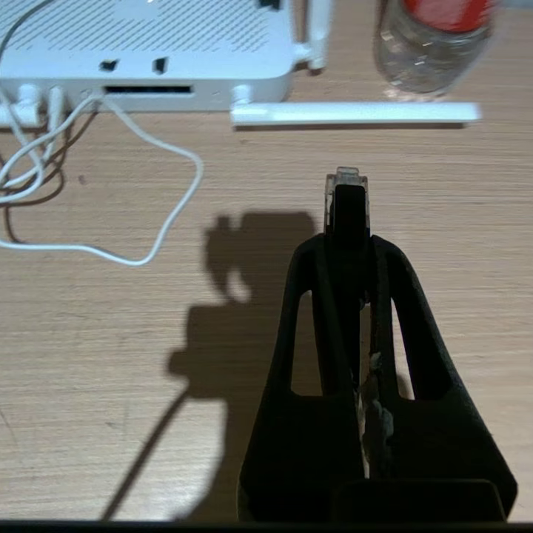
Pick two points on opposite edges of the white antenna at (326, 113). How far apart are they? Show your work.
True size ≈ 17.5 cm
Opposite edges: (230, 115), (480, 111)
Apparent size = √((480 − 230)² + (115 − 111)²) = 250 px
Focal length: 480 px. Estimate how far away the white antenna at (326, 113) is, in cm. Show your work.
Distance = focal length × true size ÷ apparent size = 480 × 17.5 ÷ 250 = 33.6 cm
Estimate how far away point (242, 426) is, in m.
0.28
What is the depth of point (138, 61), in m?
0.30
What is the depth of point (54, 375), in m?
0.28
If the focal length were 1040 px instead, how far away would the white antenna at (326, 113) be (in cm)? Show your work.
Distance = focal length × true size ÷ apparent size = 1040 × 17.5 ÷ 250 = 72.8 cm
